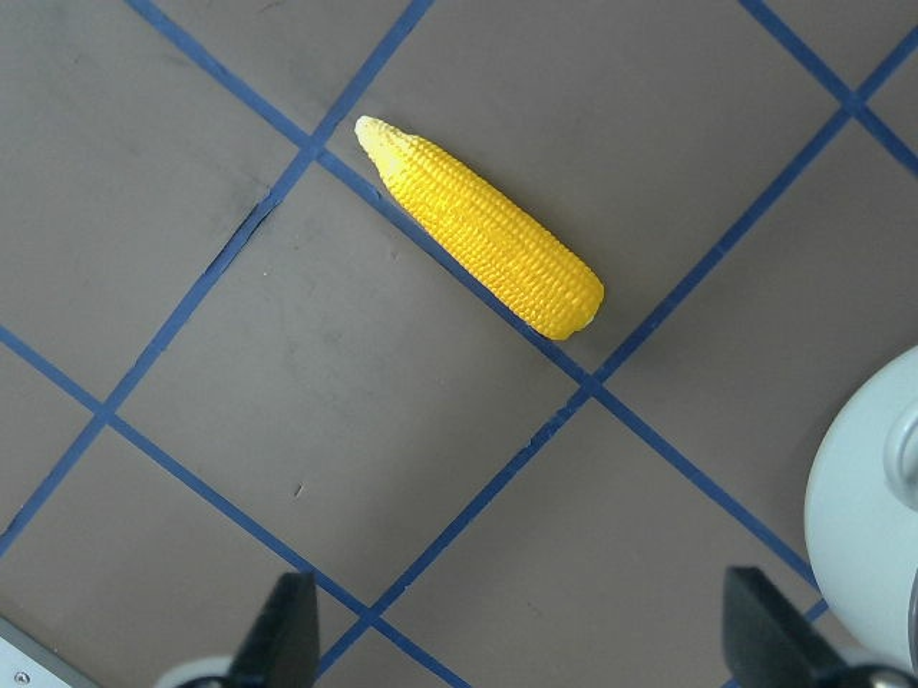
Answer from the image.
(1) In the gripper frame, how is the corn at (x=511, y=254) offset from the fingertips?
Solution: Right 1.6 centimetres / up 8.7 centimetres / forward 23.8 centimetres.
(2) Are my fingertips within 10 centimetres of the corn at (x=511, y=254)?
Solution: No.
